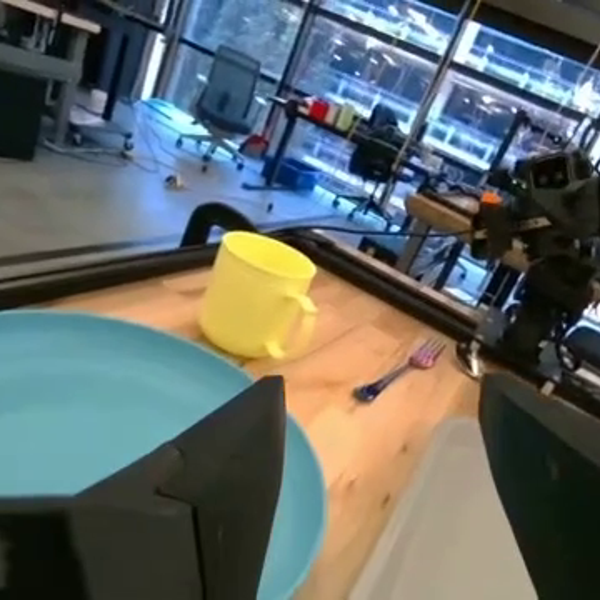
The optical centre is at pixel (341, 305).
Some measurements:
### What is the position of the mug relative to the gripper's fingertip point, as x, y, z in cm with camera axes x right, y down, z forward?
-7.7, -1.4, 34.8

